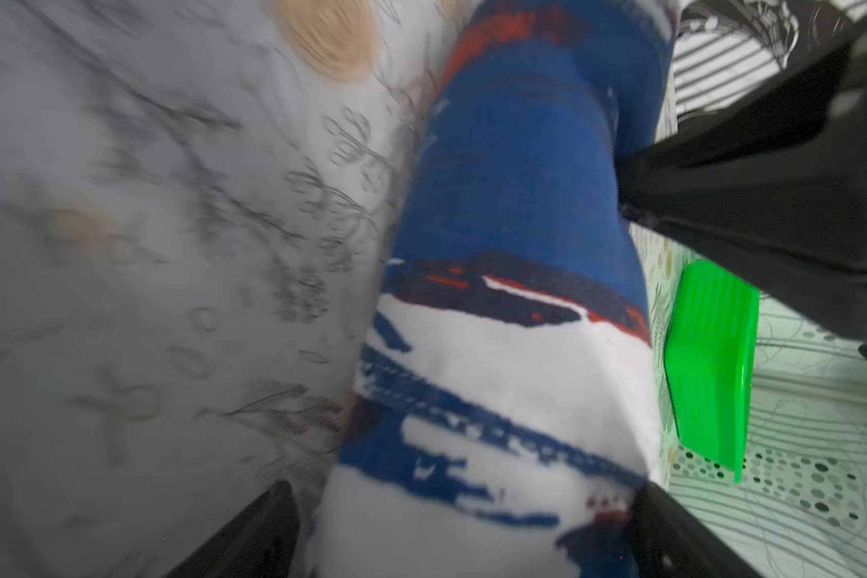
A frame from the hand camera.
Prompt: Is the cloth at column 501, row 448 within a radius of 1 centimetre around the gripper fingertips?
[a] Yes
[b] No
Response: b

